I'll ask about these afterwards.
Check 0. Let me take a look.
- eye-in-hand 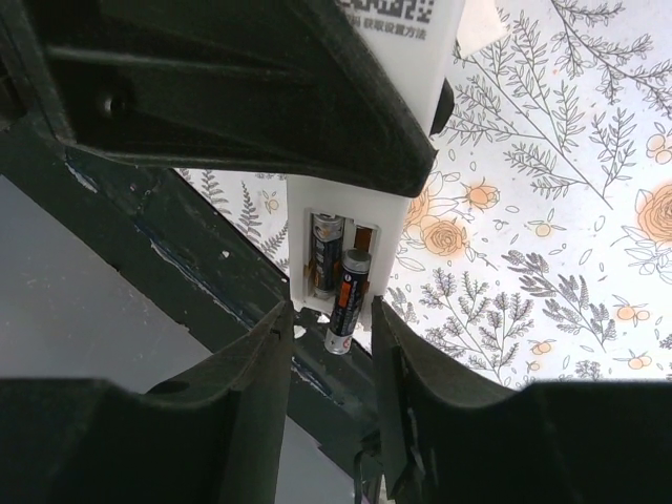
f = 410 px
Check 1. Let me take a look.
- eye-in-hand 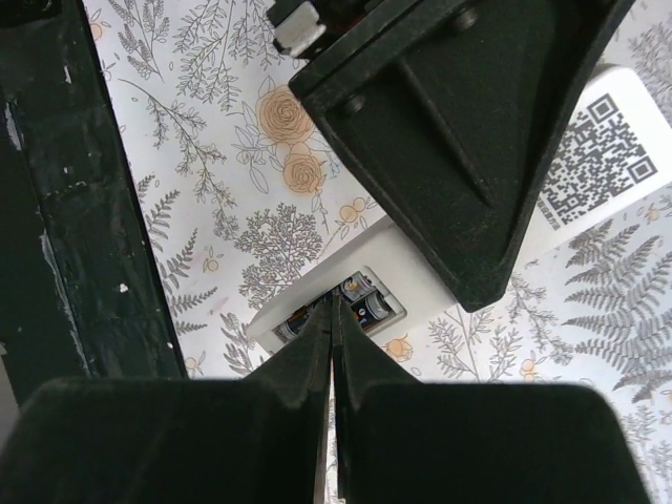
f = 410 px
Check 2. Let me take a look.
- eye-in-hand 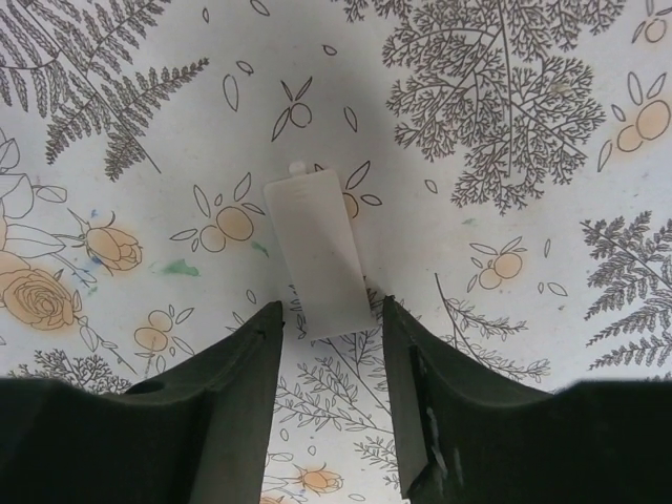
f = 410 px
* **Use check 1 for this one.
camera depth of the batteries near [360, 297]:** 142 mm
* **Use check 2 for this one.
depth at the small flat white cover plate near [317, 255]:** 141 mm
